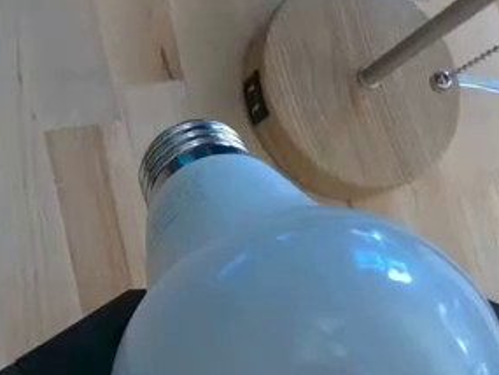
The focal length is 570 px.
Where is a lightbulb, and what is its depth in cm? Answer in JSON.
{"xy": [314, 361], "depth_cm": 6.3}
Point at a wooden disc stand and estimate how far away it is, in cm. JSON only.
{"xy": [361, 81], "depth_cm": 35.0}
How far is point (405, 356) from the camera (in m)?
0.064
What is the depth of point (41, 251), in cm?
30.6
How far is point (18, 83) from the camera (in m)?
0.317
